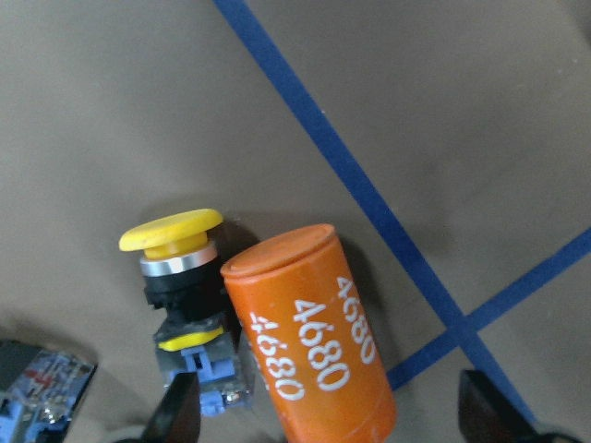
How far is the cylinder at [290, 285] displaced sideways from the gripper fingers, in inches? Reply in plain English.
The lateral shift required before the jaws line up with the cylinder at [290, 285] is 0.6 inches left.
